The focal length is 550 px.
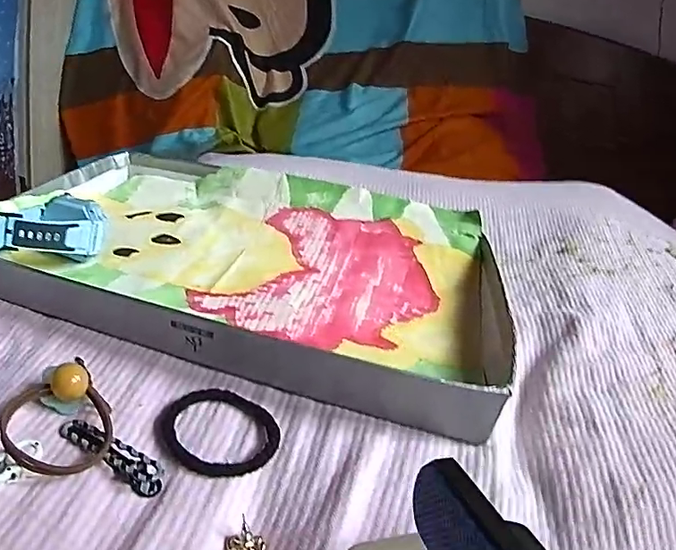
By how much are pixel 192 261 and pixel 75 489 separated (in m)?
0.217

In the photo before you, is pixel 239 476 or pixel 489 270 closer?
pixel 239 476

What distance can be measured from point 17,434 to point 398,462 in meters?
0.174

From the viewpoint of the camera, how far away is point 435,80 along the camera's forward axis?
1412 millimetres

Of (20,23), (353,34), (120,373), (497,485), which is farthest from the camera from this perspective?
(353,34)

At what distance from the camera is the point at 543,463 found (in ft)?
0.841

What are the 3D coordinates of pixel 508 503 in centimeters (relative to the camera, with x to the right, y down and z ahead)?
(8.3, 9.9, 22.7)

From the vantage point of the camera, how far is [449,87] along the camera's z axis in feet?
4.635

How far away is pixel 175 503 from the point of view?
198 mm

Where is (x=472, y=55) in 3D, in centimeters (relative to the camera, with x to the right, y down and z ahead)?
(40.4, -59.7, 142.4)

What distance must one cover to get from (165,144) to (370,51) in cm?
61.5

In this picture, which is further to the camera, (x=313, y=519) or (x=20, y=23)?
(x=20, y=23)

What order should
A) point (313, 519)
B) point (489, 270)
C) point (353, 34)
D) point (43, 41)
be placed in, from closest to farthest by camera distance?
1. point (313, 519)
2. point (489, 270)
3. point (43, 41)
4. point (353, 34)

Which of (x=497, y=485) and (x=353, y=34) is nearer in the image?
(x=497, y=485)

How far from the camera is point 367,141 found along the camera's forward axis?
1.316 m

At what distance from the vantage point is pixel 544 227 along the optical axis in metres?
0.521

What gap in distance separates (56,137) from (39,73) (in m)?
0.199

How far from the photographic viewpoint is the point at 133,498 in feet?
0.641

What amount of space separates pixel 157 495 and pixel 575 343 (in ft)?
0.918

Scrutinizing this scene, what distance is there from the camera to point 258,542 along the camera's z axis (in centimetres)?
19.2

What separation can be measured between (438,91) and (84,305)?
1308 millimetres

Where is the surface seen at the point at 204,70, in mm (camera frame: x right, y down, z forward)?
(-316, -525, 1304)

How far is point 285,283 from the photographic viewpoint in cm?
38.1
